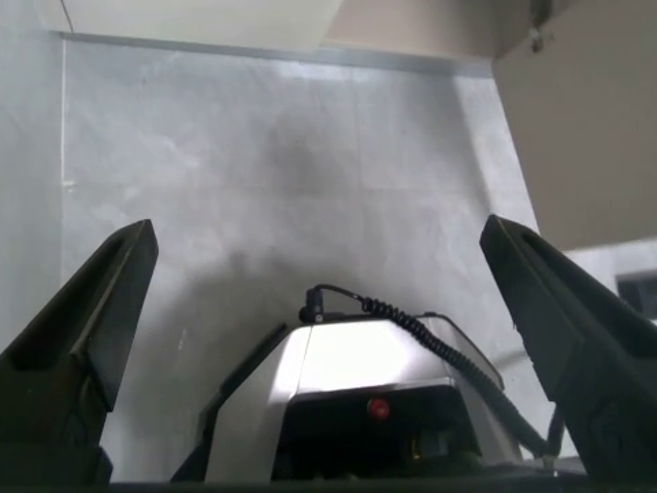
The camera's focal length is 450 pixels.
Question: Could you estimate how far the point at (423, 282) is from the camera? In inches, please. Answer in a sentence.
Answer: The z-distance from the camera to the point at (423, 282) is 36.5 inches.

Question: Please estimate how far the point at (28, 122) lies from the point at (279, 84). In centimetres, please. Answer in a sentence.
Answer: distance from the point at (28, 122) to the point at (279, 84) is roughly 46.4 centimetres

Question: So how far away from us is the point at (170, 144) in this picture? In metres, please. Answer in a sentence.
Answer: From the viewpoint of this photo, the point at (170, 144) is 0.781 metres away.

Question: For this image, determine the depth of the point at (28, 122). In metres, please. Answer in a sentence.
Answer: From the viewpoint of this photo, the point at (28, 122) is 0.552 metres away.

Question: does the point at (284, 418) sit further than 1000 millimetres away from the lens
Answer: no

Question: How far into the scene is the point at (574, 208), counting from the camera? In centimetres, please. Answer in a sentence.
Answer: The range from the camera to the point at (574, 208) is 81.3 centimetres.

